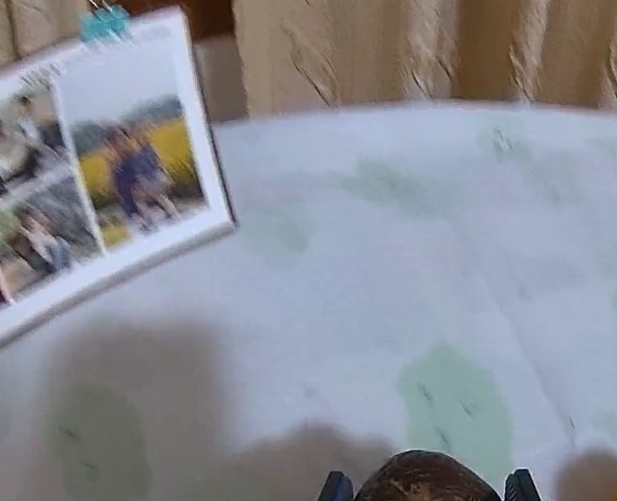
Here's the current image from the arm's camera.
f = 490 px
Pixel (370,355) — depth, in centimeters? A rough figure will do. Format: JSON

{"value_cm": 21}

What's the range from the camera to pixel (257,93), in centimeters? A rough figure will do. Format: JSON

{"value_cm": 56}

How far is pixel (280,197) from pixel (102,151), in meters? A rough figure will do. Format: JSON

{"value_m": 0.12}

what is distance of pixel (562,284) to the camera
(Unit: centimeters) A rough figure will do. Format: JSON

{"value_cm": 23}

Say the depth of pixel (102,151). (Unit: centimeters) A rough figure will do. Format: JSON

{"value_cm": 26}

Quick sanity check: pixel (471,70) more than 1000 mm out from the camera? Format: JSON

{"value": false}

